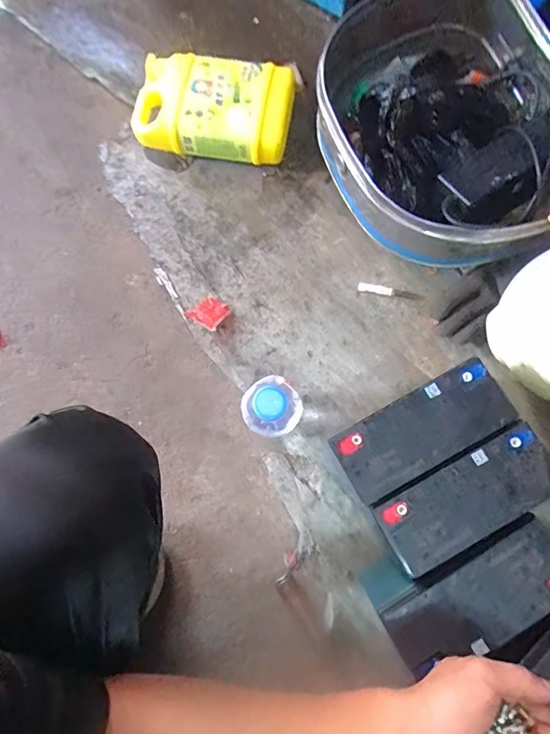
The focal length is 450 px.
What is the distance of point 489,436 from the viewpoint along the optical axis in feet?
1.477

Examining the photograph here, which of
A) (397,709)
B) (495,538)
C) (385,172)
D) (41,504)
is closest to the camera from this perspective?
(41,504)

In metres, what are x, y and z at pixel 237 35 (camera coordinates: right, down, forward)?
(-0.064, -0.566, 0.773)

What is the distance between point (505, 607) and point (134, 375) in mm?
516

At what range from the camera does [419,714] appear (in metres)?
0.324

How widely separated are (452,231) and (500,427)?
0.228 meters

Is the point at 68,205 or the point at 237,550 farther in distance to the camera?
the point at 68,205

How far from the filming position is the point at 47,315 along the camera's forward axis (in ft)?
2.194

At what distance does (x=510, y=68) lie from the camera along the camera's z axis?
0.614 metres

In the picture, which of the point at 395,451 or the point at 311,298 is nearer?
the point at 395,451

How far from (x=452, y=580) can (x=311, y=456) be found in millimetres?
238

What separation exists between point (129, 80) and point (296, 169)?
0.368 metres

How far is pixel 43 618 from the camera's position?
27.4 centimetres

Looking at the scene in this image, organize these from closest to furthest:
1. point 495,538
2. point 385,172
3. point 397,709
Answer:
point 397,709, point 495,538, point 385,172

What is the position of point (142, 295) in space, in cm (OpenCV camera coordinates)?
(-19.6, -10.6, 67.0)

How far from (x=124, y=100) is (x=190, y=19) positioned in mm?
171

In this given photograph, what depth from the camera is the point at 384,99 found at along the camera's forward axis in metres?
0.539

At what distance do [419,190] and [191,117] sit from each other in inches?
13.15

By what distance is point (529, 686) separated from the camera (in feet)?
1.115

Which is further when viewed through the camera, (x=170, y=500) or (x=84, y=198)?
(x=84, y=198)

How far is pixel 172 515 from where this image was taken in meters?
0.617

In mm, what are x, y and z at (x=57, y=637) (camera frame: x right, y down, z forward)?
(-133, 165, 277)

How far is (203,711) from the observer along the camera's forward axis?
0.306 metres
